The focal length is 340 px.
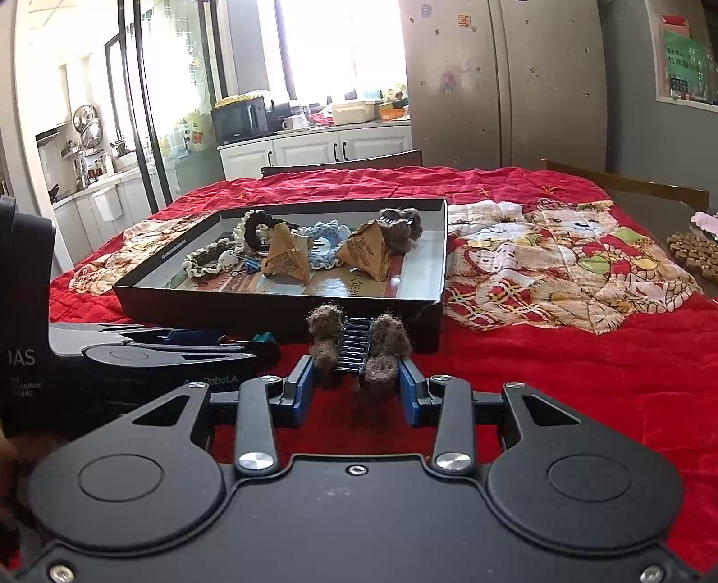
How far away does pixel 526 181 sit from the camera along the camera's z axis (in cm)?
53.5

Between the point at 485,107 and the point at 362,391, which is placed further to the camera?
the point at 485,107

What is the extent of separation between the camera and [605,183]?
606mm

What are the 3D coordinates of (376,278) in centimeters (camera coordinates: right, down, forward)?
(1.5, -1.2, 29.2)

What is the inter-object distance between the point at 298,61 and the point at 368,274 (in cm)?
240.4

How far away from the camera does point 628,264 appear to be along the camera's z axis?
10.42 inches

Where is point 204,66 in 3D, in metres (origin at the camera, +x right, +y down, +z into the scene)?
(-1.137, -1.648, 1.871)

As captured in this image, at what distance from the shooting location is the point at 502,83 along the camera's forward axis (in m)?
1.101

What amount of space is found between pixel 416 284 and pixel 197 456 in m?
0.242

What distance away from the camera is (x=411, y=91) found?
4.059ft

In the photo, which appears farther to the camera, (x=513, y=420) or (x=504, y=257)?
(x=504, y=257)

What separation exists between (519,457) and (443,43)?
1.505m

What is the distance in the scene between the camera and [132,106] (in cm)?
139.3

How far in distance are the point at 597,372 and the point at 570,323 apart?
5.3 centimetres

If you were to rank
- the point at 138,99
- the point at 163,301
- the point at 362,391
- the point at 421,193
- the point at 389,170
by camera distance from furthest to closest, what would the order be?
1. the point at 138,99
2. the point at 389,170
3. the point at 421,193
4. the point at 163,301
5. the point at 362,391

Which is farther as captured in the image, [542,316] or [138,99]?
[138,99]

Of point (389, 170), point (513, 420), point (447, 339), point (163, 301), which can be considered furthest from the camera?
point (389, 170)

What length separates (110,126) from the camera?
2669 millimetres

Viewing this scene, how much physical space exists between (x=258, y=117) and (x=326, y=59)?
67.7cm

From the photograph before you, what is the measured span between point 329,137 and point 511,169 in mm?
1452

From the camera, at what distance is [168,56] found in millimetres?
1554

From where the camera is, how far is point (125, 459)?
4.7 cm

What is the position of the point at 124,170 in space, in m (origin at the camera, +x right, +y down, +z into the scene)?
(-2.429, -1.240, 2.687)
